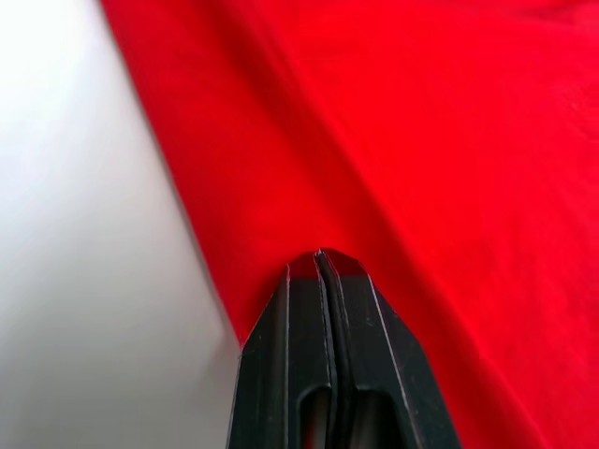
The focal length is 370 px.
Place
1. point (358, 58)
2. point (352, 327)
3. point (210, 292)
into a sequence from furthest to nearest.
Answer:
point (358, 58) > point (210, 292) > point (352, 327)

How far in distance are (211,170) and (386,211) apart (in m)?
0.05

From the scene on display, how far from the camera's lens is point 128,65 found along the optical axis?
118mm

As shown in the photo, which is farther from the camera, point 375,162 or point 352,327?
point 375,162

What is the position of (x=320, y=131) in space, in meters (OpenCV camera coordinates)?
(0.006, -0.028, 0.112)

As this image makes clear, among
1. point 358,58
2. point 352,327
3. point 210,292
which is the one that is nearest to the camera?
point 352,327

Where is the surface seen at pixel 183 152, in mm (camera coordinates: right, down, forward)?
(-34, -20, 107)

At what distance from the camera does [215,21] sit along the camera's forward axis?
0.12 m

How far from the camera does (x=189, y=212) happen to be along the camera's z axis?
10.1 centimetres

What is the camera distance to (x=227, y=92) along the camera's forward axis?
0.378 ft

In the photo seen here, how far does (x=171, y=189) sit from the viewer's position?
4.12 inches

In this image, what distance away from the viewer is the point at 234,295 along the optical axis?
0.09 m

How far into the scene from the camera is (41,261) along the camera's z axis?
0.311 feet

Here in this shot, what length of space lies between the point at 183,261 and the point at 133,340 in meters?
0.02

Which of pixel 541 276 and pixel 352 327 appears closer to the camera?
pixel 352 327

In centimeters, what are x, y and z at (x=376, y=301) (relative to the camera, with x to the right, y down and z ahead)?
(1.5, 1.5, 6.9)

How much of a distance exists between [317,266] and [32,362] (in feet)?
0.23

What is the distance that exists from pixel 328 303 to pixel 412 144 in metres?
0.07

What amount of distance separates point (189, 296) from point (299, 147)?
5.3 cm

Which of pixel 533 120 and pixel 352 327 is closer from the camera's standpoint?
pixel 352 327

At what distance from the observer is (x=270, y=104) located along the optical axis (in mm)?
114

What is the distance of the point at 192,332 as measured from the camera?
91 millimetres

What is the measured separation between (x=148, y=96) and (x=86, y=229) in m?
0.04
